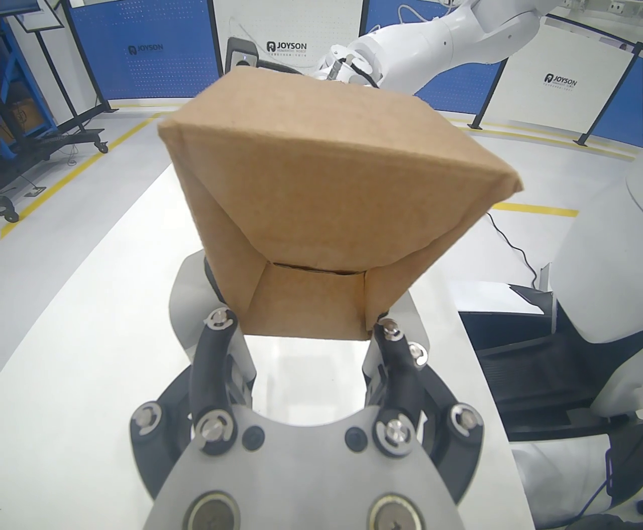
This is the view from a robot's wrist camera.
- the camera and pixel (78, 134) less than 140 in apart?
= Yes.
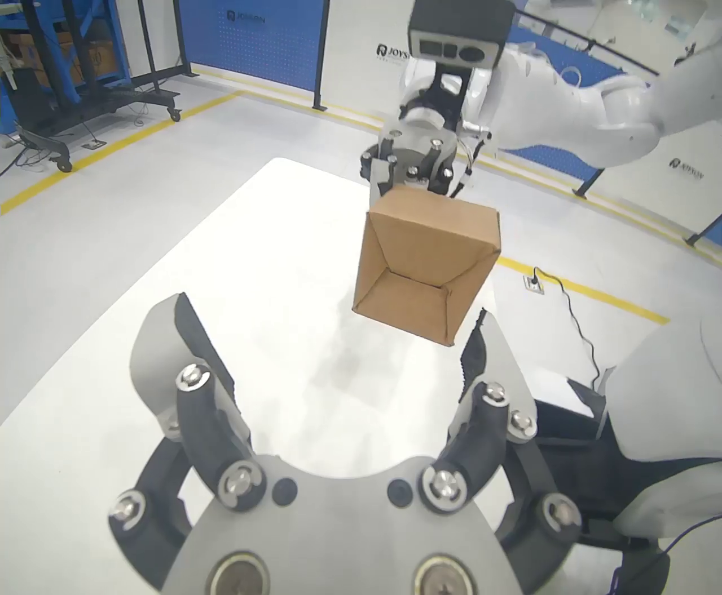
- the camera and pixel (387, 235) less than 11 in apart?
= Yes.
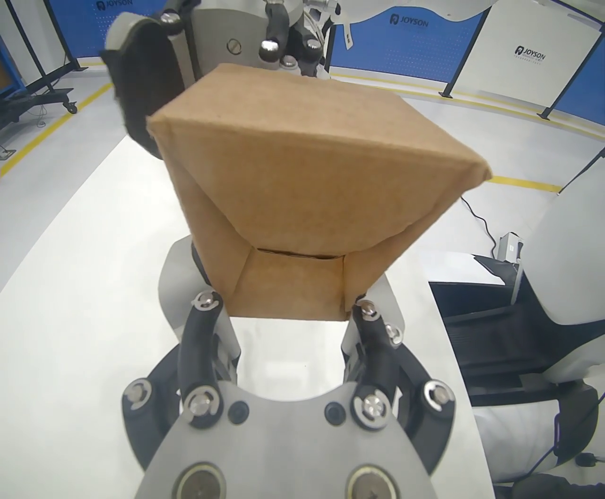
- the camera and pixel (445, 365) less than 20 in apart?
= Yes.
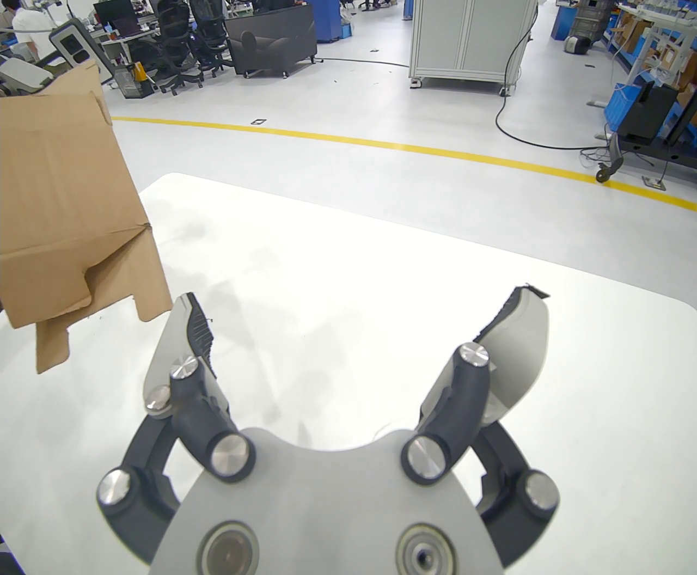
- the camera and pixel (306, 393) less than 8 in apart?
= No.
